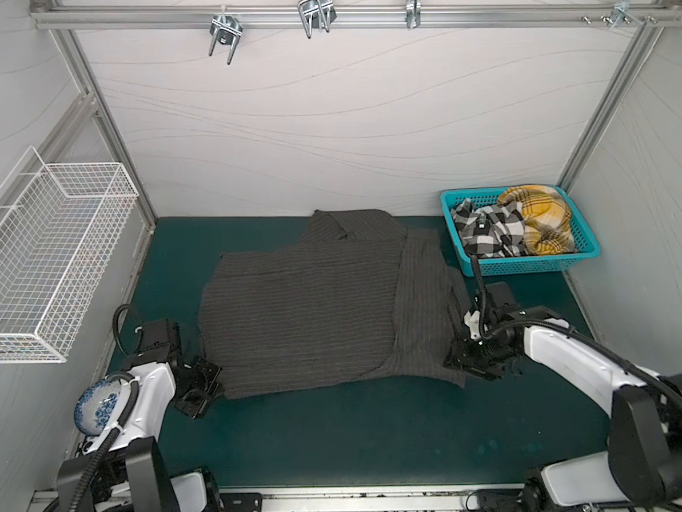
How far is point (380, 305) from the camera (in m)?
1.038
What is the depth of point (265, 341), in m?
0.977
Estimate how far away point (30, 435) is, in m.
0.764
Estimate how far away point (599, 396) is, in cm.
51.3
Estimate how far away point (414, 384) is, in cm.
93.2
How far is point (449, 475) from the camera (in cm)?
80.3
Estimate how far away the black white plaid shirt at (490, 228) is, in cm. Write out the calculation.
Opposite edges: (456, 231), (524, 225)
True size ≈ 18.2 cm
Apparent size = √((524 − 456)² + (231 − 225)²) = 68 px
Focal length ≈ 420 px
Distance from the camera = focal length × true size / apparent size = 420 × 18.2 / 68 = 112.4 cm
